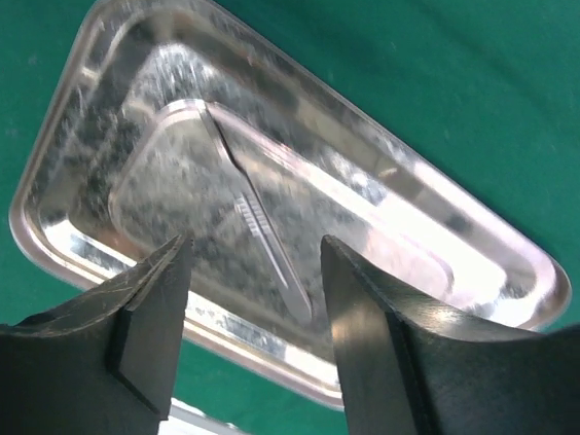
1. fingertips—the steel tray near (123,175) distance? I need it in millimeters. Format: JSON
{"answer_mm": 74}
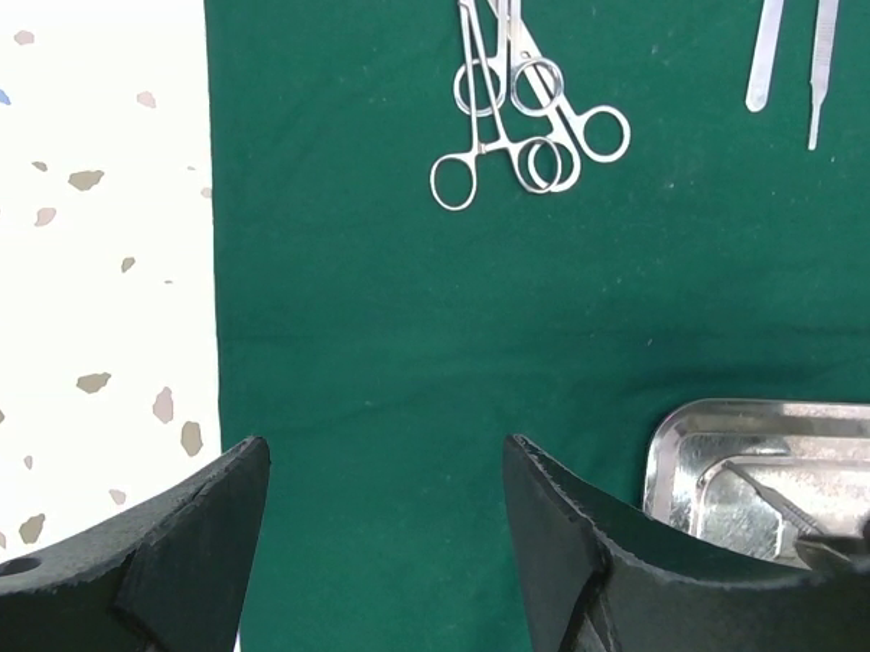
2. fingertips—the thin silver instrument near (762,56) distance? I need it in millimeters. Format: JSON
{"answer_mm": 293}
